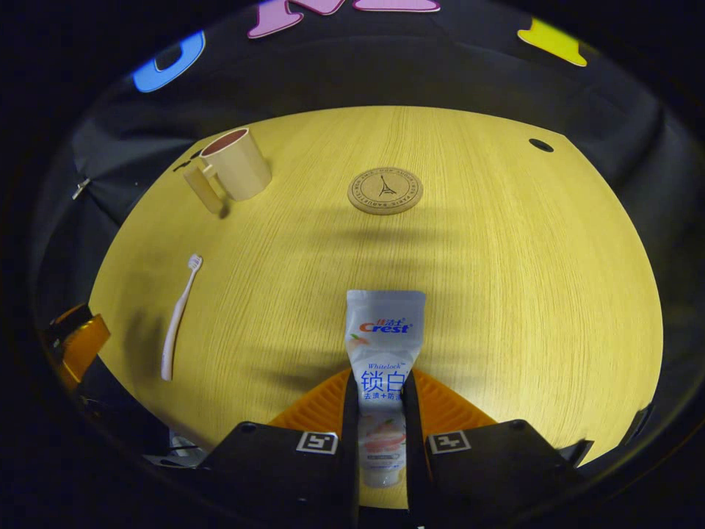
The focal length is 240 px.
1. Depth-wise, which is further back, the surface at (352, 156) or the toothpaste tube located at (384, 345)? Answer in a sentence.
Between the surface at (352, 156) and the toothpaste tube located at (384, 345), the more distant from the lens is the surface at (352, 156).
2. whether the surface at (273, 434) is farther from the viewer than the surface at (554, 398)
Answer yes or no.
No
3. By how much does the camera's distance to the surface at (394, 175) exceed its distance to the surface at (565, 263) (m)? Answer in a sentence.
The distance from the camera to the surface at (394, 175) exceeds that to the surface at (565, 263) by 0.105 m.
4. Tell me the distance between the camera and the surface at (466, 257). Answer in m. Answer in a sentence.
From where the picture was taken, the surface at (466, 257) is about 0.209 m away.
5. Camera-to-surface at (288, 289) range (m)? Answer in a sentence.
Looking through the camera, the surface at (288, 289) is about 0.227 m away.
